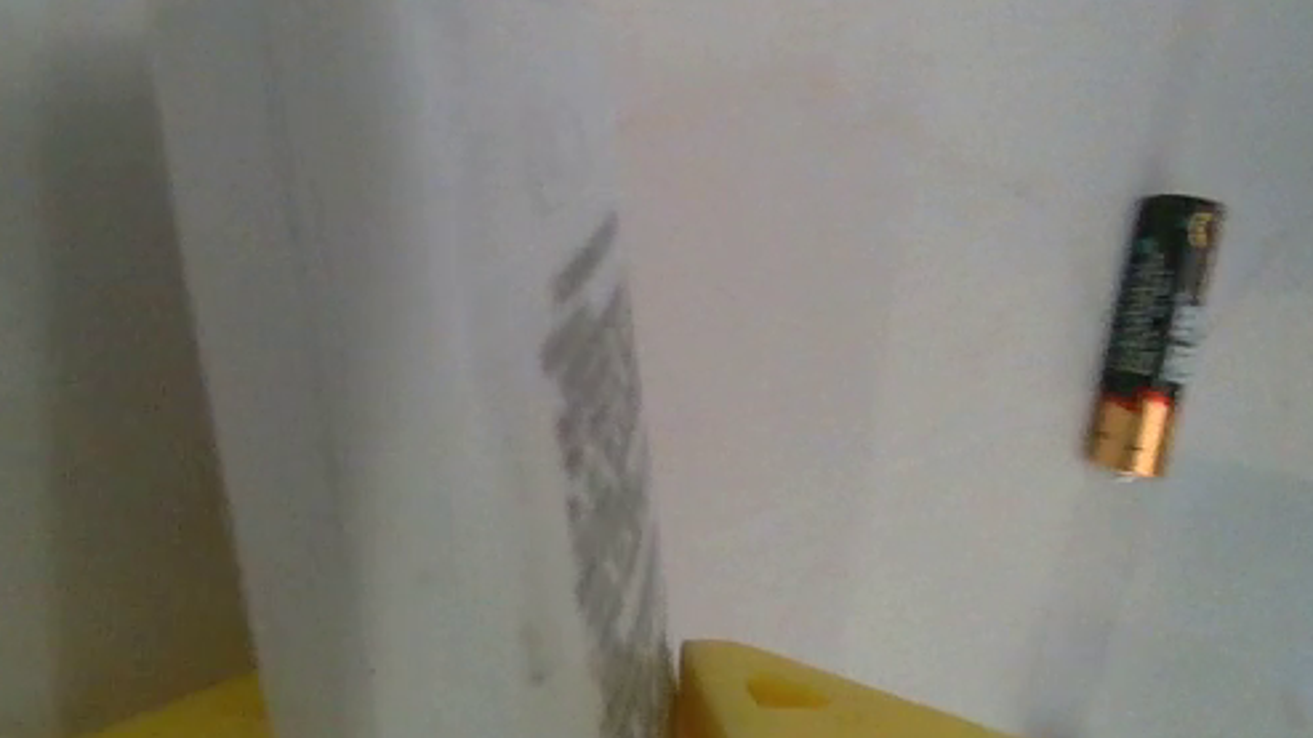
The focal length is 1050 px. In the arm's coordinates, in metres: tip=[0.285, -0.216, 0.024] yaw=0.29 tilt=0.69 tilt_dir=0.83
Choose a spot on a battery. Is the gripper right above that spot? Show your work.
Battery: pixel (1173, 246)
Spot straight below the gripper: (532, 694)
Offset right in the picture ≈ 0.117 m
Offset up in the picture ≈ 0.034 m
Picture right, in the arm's axes = (cos(yaw), sin(yaw)) = (cos(0.29), sin(0.29)) = (0.958, 0.286)
Picture up, in the arm's axes = (-sin(yaw), cos(yaw)) = (-0.286, 0.958)
Move = offset right × picture right + offset up × picture up = 0.117 × (0.958, 0.286) + 0.034 × (-0.286, 0.958) = (0.102, 0.066) m
New position = tip + move = (0.285, -0.216) + (0.102, 0.066) = (0.387, -0.150) m
Distance to move = √(0.102² + 0.066²) = 0.121 m
Lined up (within 0.02 m)? 0.121 ≥ 0.02, so no
